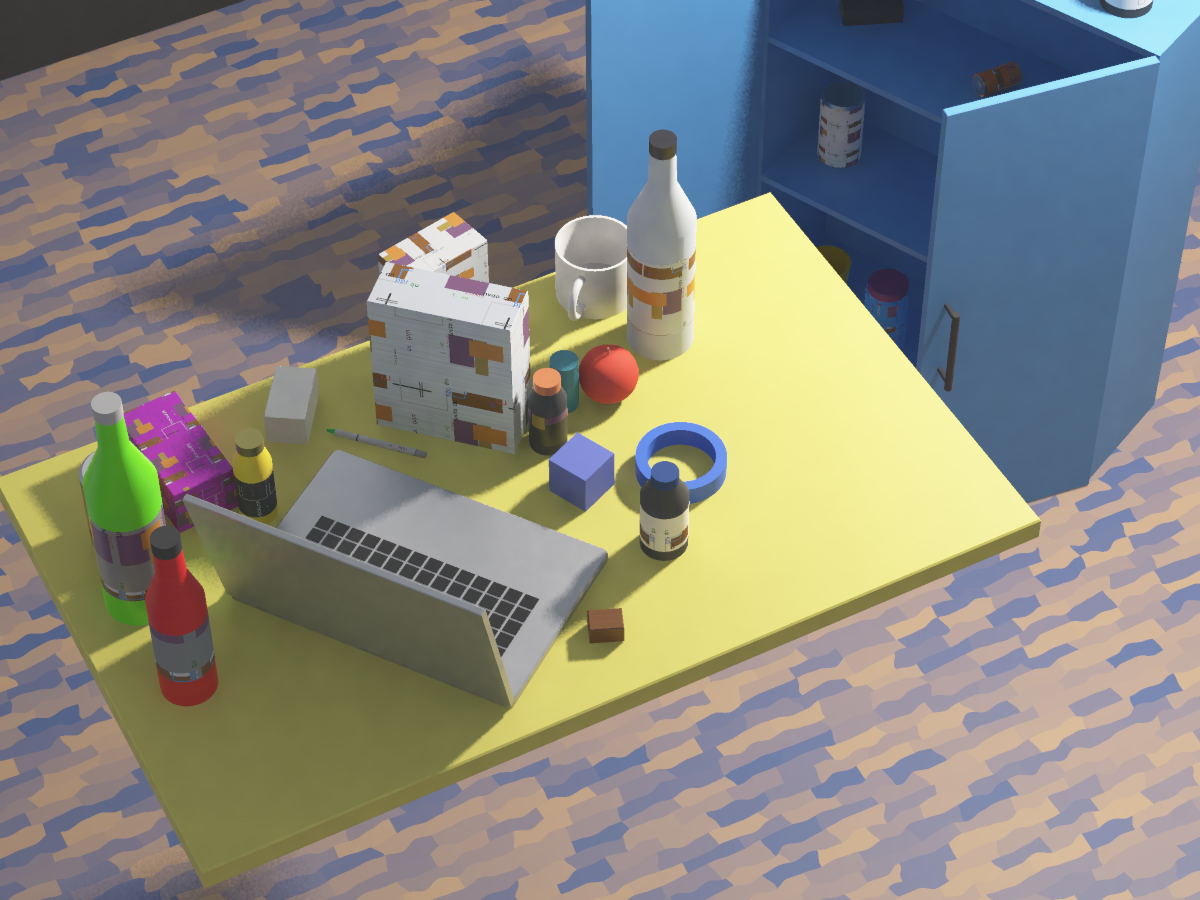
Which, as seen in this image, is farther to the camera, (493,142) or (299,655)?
(493,142)

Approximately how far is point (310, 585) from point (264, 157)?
6.842ft

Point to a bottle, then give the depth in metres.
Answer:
[547,413], 3.361 metres

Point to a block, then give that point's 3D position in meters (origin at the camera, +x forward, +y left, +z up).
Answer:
(605, 625), at (3.220, -0.006, -0.182)

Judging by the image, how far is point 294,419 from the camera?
339.4 centimetres

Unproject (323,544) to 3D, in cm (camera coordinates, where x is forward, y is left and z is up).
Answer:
(330.9, 29.5, -10.1)

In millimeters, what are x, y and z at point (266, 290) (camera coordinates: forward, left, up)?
(4898, 527, 252)

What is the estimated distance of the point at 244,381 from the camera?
187.57 inches

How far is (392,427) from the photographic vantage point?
3.44 m

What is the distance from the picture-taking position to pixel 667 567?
330.2cm

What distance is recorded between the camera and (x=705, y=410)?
3.46 metres

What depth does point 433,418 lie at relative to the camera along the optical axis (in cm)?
340.7

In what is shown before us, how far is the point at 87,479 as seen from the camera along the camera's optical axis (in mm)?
3122

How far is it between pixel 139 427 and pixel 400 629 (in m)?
0.43

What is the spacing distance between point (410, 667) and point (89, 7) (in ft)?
7.65

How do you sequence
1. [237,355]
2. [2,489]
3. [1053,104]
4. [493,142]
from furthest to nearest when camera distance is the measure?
[493,142] → [237,355] → [1053,104] → [2,489]

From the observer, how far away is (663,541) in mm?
3285

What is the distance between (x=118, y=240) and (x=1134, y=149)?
171.7cm

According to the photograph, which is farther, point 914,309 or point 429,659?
point 914,309
